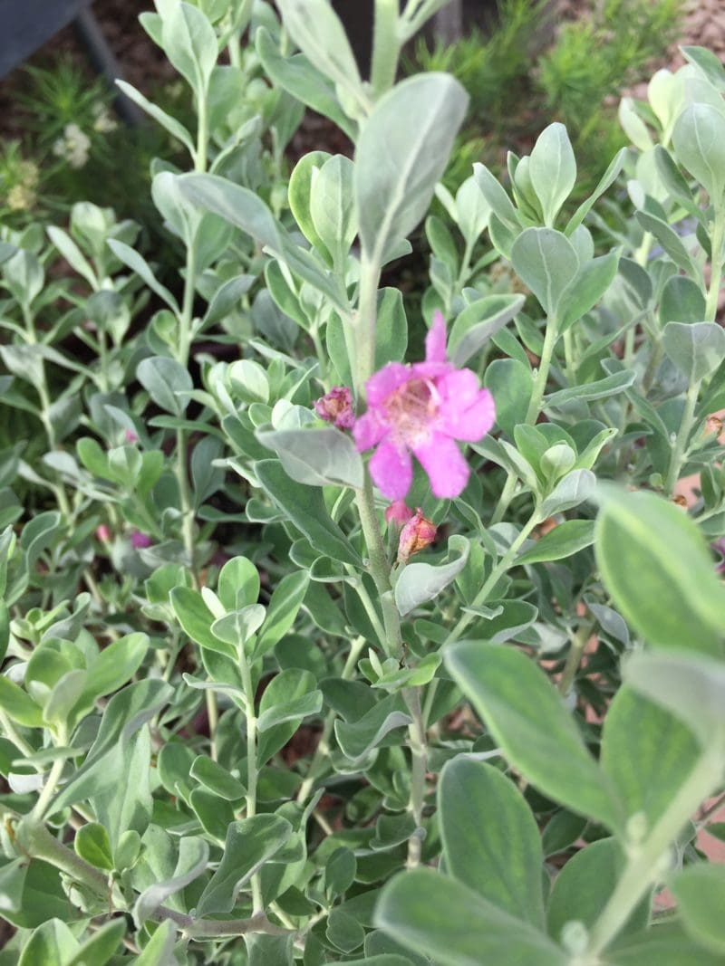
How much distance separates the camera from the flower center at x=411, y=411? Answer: 191 mm
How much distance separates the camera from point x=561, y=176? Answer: 239 mm
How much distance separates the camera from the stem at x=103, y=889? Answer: 221 mm
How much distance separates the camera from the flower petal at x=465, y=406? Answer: 186 mm
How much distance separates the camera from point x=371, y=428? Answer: 182 mm
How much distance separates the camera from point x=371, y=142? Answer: 165 mm
